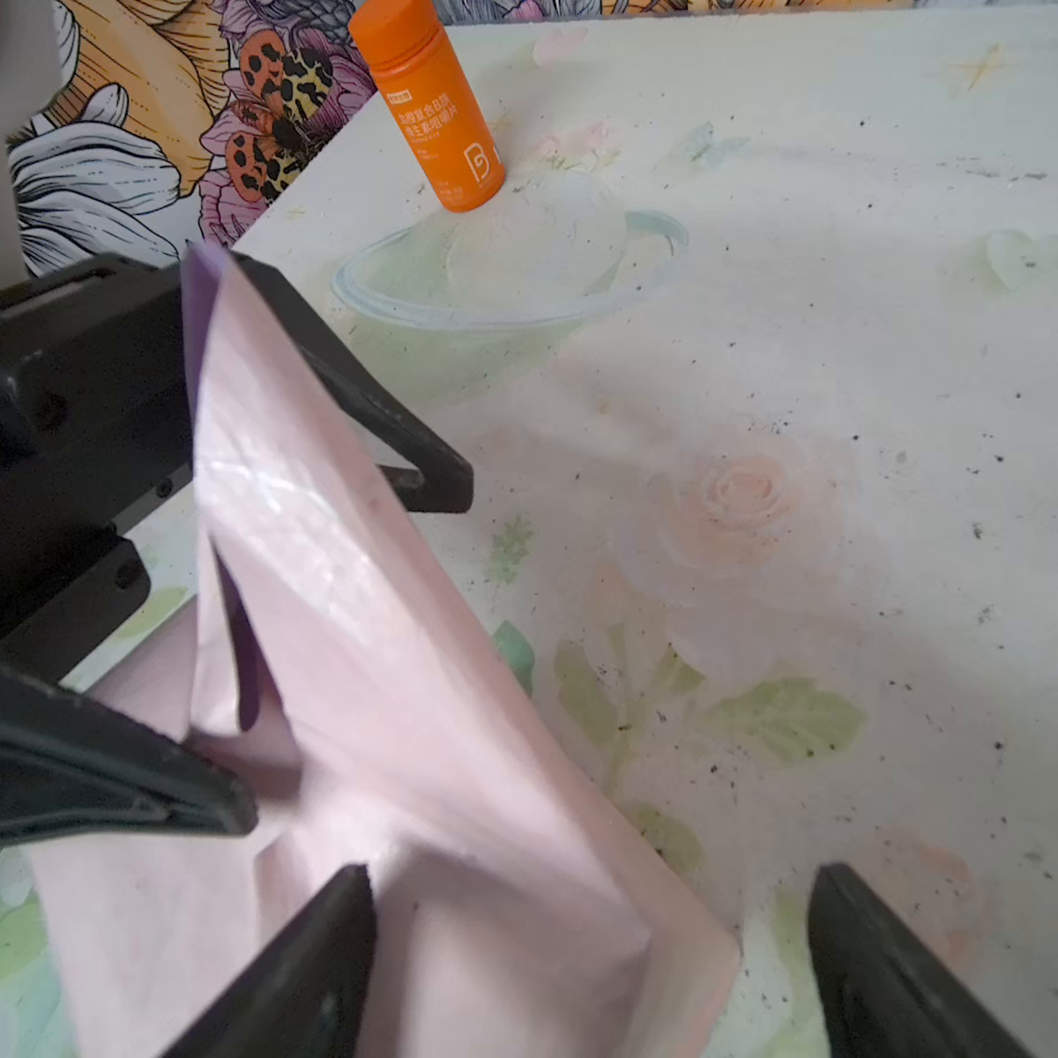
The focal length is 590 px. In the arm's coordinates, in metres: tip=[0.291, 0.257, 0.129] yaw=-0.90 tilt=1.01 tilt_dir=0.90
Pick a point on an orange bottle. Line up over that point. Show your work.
Orange bottle: pixel (441, 111)
Going straight down, the gripper lands at: (713, 901)
Offset right in the picture ~ -0.119 m
Offset up in the picture ~ 0.413 m
Picture right, in the arm's axes = (cos(yaw), sin(yaw)) = (cos(-0.90), sin(-0.90)) = (0.622, -0.783)
Picture up, in the arm's axes = (-sin(yaw), cos(yaw)) = (0.783, 0.622)
Move = offset right * picture right + offset up * picture up = -0.119 * (0.622, -0.783) + 0.413 * (0.783, 0.622) = (0.249, 0.350) m
New position = tip + move = (0.291, 0.257) + (0.249, 0.350) = (0.540, 0.607) m
Length of the move = sqrt(0.249**2 + 0.350**2) = 0.430 m
Lined up already (within 0.02 m)? 0.430 >= 0.02, so no
